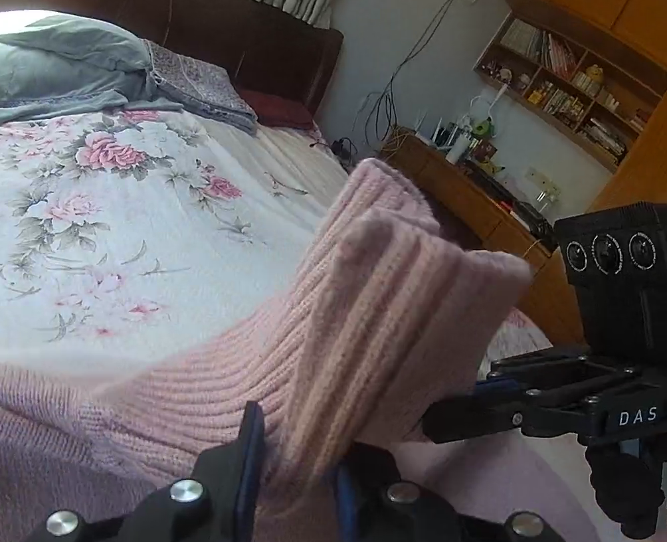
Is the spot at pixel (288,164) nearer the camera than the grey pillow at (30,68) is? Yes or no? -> No
